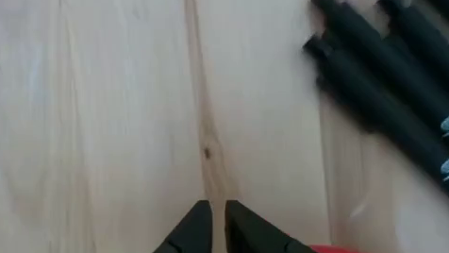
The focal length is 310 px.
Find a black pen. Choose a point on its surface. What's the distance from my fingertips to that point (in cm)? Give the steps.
Where the fingertips would meet: at (214, 210), depth ≈ 11.0 cm
Black pen: at (352, 86), depth ≈ 11.8 cm
Forward = object depth - fingertip depth = 11.8 - 11.0 = 0.8 cm
Right of the fingertips ≈ 5.4 cm
Down from the fingertips ≈ -4.7 cm
Total distance = √(forward² + right² + down²) = √(0.8² + 5.4² + (-4.7)²) = 7.2 cm
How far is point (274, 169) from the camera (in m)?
0.126
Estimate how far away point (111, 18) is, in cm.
12.6
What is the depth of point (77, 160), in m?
0.129
